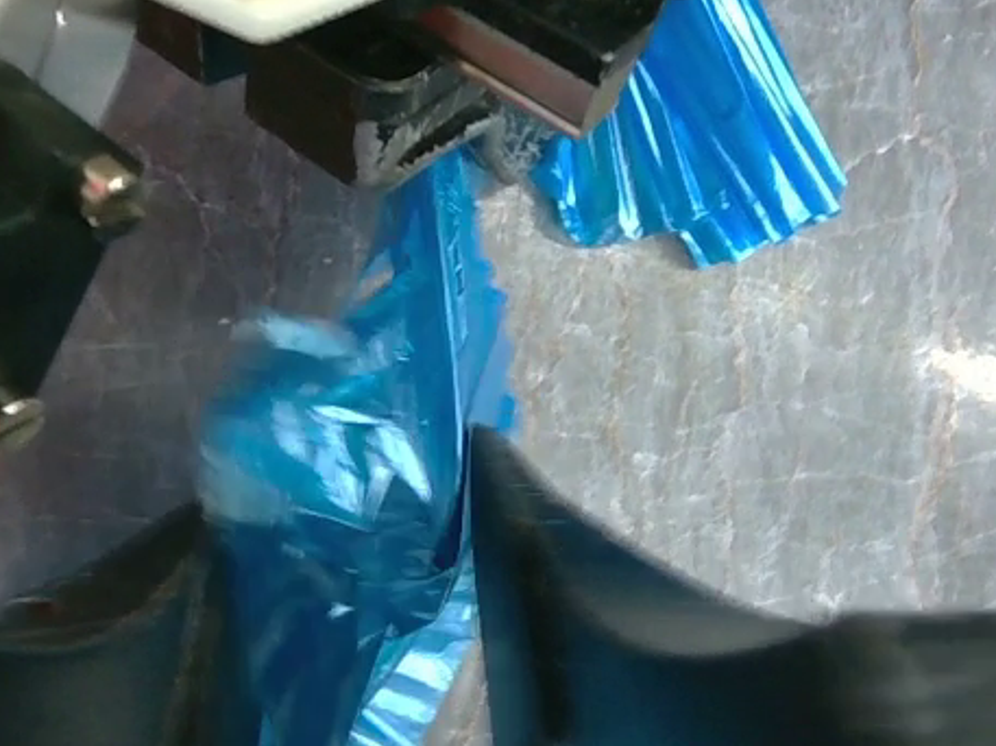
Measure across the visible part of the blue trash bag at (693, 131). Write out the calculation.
Actual span: about 6.1 cm
Edges: (545, 204), (794, 83)
Apparent span = sqrt((794 - 545)^2 + (204 - 83)^2) = 277 px
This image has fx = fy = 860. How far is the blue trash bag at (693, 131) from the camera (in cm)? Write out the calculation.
Depth = focal length * actual span / apparent span = 860 * 6.1 / 277 = 18.9 cm
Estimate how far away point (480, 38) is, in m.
0.084
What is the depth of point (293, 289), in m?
0.210
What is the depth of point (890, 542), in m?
0.230
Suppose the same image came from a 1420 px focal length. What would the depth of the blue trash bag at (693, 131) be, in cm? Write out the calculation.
Depth = focal length * actual span / apparent span = 1420 * 6.1 / 277 = 31.3 cm
